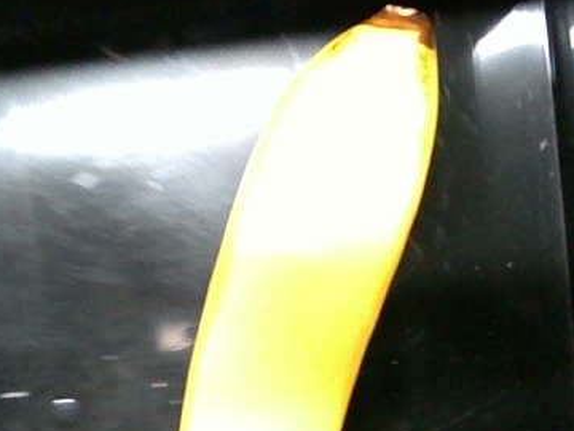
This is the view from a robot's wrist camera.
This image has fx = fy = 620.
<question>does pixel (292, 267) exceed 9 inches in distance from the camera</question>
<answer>No.</answer>
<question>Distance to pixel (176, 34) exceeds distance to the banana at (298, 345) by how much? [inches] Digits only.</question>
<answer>2.4</answer>
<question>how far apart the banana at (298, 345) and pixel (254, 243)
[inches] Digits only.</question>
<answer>0.8</answer>
